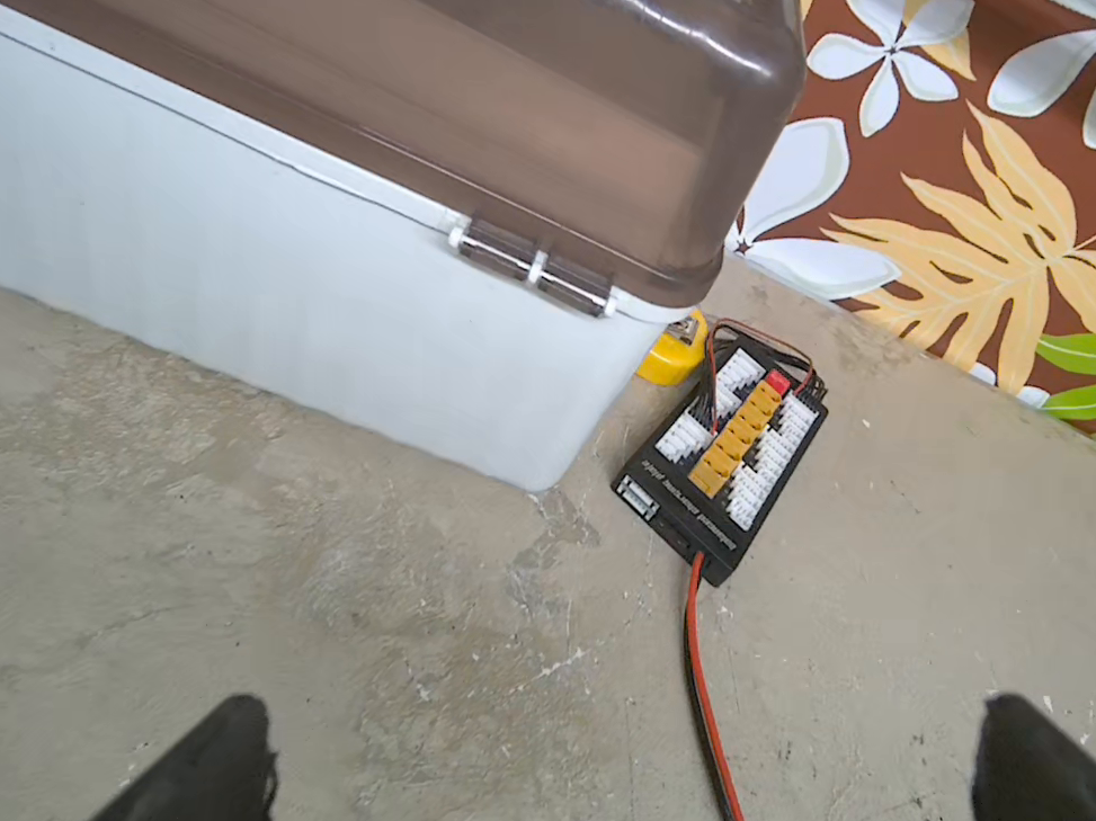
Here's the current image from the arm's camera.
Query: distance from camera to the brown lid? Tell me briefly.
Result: It's about 0.207 m away.
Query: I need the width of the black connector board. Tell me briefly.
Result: About 0.066 m.
